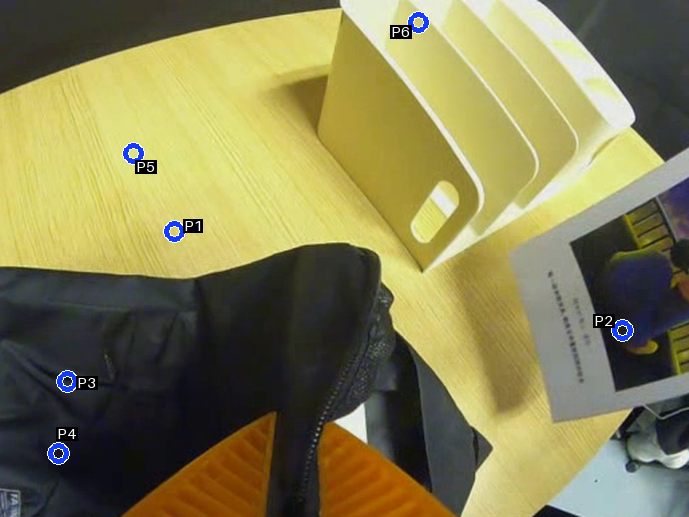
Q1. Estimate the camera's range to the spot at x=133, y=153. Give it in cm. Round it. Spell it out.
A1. forty centimetres

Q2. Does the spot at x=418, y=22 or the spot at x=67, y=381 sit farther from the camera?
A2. the spot at x=418, y=22

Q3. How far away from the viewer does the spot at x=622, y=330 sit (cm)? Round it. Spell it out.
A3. twenty-six centimetres

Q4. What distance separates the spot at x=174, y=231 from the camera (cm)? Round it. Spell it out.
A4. thirty-seven centimetres

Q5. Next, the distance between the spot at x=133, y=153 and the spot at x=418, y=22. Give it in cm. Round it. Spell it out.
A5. thirty-four centimetres

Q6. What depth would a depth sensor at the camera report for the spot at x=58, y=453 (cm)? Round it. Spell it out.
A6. twenty-three centimetres

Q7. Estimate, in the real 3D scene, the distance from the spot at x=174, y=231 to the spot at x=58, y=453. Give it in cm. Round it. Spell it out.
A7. twenty-four centimetres

